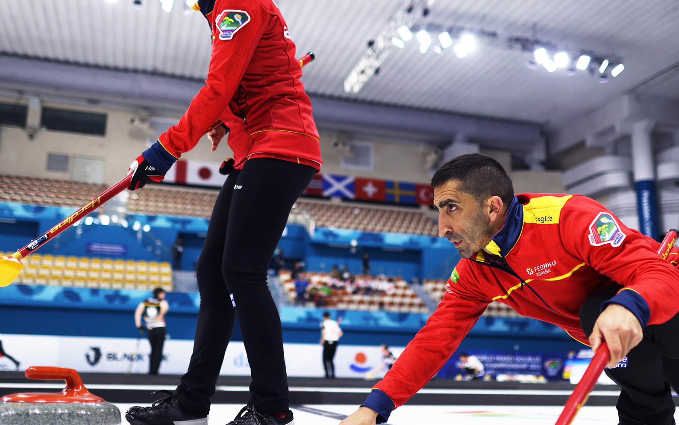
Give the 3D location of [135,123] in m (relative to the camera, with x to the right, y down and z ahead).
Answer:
(-5.03, -2.20, 15.34)

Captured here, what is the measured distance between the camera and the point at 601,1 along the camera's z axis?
10.3 meters

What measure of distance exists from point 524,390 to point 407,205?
41.5 ft

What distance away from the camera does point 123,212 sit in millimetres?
13368

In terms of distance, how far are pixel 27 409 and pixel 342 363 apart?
11.4m

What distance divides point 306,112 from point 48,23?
38.9 feet

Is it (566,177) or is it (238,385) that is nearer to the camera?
(238,385)

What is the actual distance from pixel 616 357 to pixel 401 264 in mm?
14470

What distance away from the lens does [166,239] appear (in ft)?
45.9

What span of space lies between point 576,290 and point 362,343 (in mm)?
11177

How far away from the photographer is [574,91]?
46.0 feet

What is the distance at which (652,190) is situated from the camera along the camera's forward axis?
13.8 m

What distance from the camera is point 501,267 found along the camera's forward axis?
1.51 meters

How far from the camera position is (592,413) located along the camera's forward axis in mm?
3158

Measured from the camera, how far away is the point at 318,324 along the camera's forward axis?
11972 mm

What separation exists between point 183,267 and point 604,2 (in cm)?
972

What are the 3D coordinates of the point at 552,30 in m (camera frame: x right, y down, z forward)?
(3.93, -3.34, 11.31)

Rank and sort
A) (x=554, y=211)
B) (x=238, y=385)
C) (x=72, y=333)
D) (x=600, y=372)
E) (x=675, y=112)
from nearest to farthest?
(x=600, y=372)
(x=554, y=211)
(x=238, y=385)
(x=72, y=333)
(x=675, y=112)

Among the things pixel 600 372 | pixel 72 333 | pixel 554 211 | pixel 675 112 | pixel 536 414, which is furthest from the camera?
pixel 675 112

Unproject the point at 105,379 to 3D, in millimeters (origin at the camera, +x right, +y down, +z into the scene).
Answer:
(-1510, 1078, 3997)

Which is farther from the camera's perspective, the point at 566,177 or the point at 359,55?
the point at 566,177

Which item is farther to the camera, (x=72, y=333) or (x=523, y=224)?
(x=72, y=333)

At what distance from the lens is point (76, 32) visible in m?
12.2
